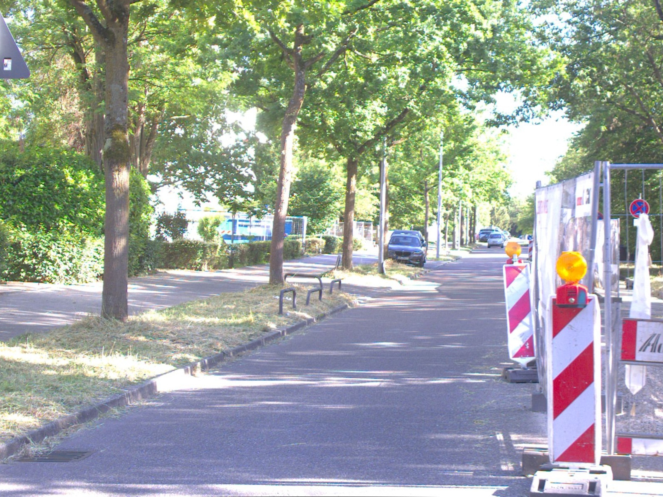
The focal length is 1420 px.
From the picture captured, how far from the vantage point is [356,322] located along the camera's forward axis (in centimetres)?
2555

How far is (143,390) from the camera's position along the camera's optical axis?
44.5ft

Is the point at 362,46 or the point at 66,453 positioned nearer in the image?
the point at 66,453

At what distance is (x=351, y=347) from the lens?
20.1 m

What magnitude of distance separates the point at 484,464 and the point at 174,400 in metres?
4.79

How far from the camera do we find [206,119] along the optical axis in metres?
41.3

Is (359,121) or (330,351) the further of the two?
(359,121)

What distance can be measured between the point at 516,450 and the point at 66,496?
3372mm

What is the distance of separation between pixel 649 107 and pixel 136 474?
151 ft

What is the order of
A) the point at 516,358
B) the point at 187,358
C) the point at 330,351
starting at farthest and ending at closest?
the point at 330,351
the point at 516,358
the point at 187,358

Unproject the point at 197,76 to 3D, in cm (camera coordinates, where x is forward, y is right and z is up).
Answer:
(3629, -343, 437)

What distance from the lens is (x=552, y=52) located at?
141ft

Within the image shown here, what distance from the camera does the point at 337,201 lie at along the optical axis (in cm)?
7980

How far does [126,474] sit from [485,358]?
9.19 meters

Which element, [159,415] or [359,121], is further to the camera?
[359,121]

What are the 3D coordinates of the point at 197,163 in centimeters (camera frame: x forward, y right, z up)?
(4937, -468, 295)

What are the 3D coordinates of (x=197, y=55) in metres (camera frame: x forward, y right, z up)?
(33.97, -3.21, 4.60)

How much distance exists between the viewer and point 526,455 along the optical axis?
33.2 ft

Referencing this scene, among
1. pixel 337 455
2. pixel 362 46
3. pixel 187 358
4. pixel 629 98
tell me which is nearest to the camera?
pixel 337 455

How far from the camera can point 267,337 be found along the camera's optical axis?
20.4 m

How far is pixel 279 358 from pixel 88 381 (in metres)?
4.87

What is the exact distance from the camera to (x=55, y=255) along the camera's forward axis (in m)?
31.8

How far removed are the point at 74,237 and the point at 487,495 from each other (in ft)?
79.9
